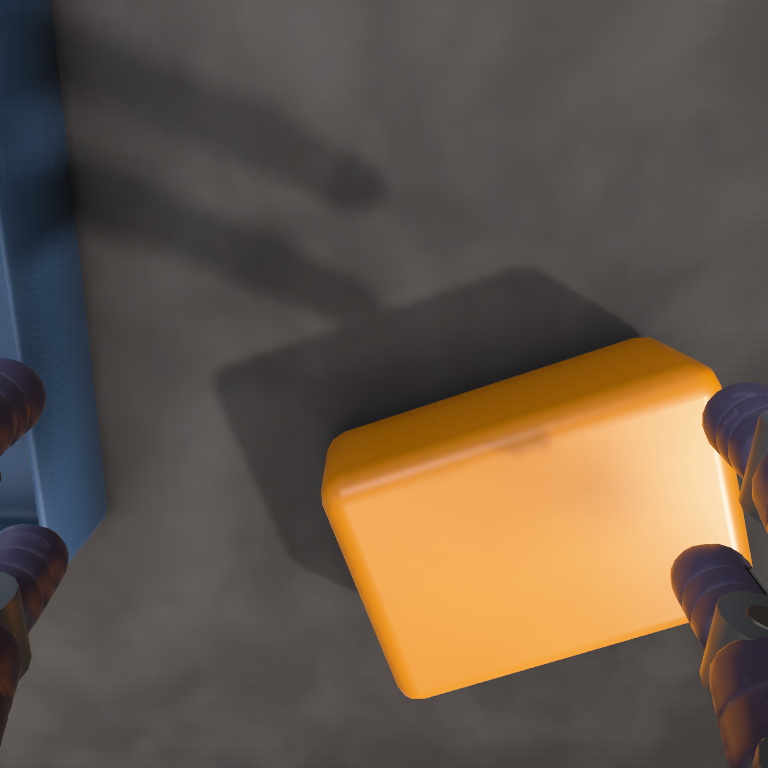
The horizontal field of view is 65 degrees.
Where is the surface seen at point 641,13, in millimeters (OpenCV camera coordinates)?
(89, -128, 209)

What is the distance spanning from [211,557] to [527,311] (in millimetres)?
173

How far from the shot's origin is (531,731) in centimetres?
30.4

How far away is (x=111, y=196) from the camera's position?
222mm

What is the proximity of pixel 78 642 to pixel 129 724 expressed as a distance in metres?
0.05

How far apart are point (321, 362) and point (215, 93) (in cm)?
10.4

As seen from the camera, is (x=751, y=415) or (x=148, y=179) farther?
(x=148, y=179)

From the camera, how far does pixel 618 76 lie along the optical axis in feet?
0.70

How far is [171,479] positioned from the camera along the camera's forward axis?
25.7 centimetres

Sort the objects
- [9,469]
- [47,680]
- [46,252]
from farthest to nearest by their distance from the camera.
[47,680], [9,469], [46,252]

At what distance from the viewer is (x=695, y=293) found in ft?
0.78

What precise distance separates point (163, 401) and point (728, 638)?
0.678 ft

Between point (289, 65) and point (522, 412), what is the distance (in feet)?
0.47

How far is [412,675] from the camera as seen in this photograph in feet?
0.73

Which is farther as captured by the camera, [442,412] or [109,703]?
[109,703]

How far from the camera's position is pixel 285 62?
21.1 centimetres

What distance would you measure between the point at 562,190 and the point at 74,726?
13.01 inches

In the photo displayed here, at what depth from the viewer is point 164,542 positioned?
0.873 ft

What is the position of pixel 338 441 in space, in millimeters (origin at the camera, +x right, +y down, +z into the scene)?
(-18, 23, 237)

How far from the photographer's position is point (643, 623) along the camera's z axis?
0.718ft

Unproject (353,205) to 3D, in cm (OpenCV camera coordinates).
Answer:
(-1.1, -6.6, 22.5)

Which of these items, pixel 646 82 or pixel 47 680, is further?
pixel 47 680

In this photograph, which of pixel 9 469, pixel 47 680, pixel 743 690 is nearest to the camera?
pixel 743 690
